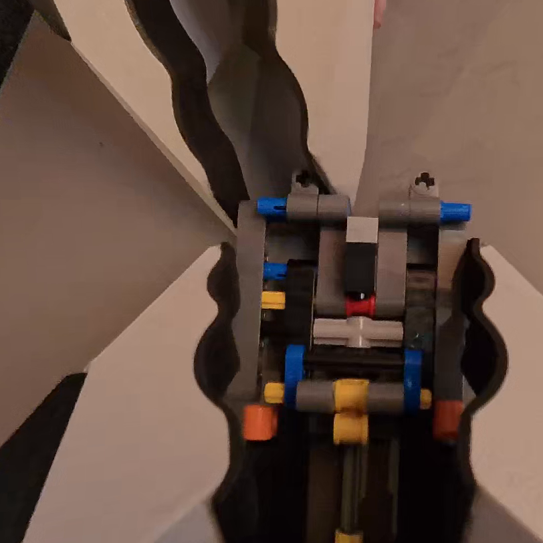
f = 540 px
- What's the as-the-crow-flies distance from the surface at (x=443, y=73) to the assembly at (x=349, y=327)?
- It comes to 84 millimeters.
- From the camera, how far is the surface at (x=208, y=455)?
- That's 76 millimeters.
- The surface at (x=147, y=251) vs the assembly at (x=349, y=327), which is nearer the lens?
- It looks like the assembly at (x=349, y=327) is nearer.
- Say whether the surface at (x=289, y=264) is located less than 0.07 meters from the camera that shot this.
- no
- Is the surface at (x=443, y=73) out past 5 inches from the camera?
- yes
